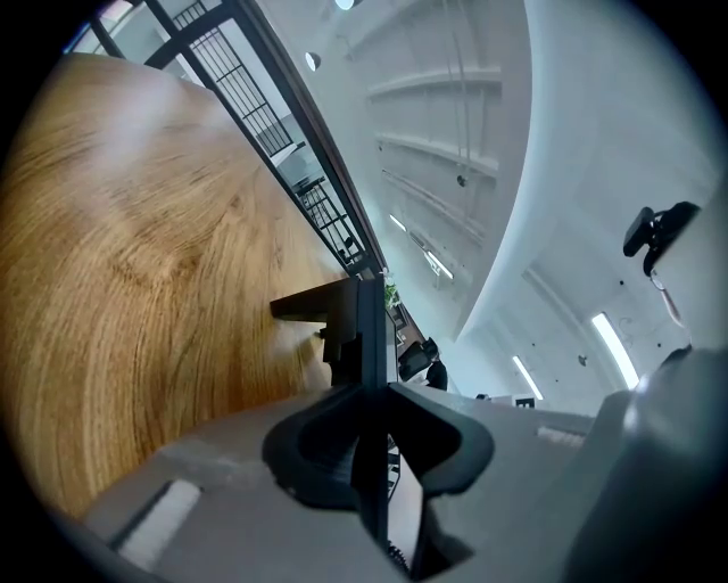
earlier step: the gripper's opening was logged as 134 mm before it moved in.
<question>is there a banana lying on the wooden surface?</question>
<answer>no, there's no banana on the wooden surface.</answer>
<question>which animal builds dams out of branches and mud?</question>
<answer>a beaver</answer>
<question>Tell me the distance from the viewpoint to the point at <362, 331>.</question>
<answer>about 0.1m</answer>
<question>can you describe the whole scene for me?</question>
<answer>it's a fisheye view of an indoor room with a wood-grain surface on the left and a white ceiling with bright strip lights on the right. dark-framed windows run along the top left, and a dark angular object sits in the middle by the black gripper fingers. a bit of greenery and someone or something dark show up in the background.</answer>
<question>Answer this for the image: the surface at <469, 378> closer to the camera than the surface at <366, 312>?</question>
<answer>nope</answer>
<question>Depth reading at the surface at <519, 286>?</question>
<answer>about 2.7m</answer>
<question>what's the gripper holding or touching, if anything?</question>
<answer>it looks like it has a dark, upright angular piece between its black fingers, though it's hard to tell exactly where the piece ends.</answer>
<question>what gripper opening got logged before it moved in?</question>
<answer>the logged opening was 134 mm.</answer>
